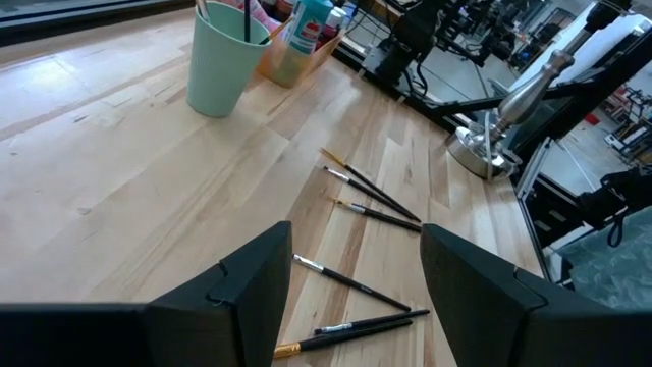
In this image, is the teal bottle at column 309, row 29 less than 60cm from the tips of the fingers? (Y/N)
Y

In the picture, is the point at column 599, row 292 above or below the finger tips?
below

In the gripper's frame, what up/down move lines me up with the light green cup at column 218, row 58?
up by 6.3cm

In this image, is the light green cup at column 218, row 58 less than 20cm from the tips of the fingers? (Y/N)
N

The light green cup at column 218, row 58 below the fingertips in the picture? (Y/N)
N

